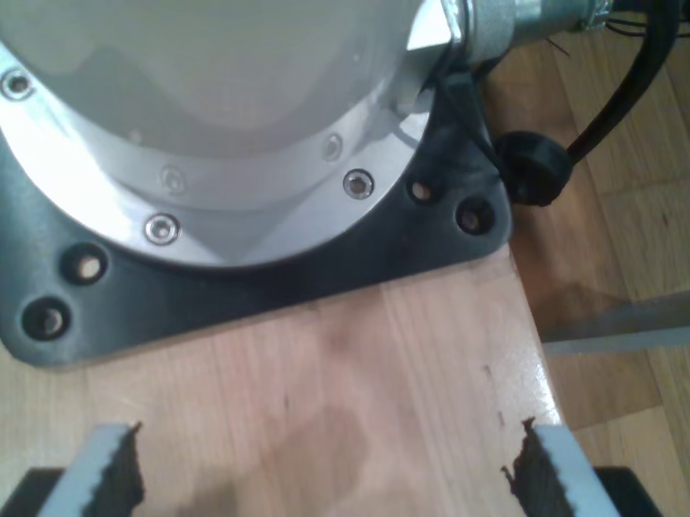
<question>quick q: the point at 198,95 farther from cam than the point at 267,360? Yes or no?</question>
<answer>No</answer>
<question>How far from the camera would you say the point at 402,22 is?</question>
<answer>8.5 centimetres</answer>
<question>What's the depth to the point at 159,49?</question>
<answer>7.3 centimetres</answer>
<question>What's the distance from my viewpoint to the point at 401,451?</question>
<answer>18.9 centimetres</answer>
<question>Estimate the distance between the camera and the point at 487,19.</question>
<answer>15.9 centimetres</answer>
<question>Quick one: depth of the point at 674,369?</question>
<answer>97.4 centimetres</answer>
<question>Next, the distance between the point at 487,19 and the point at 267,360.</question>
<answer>10.7 centimetres</answer>
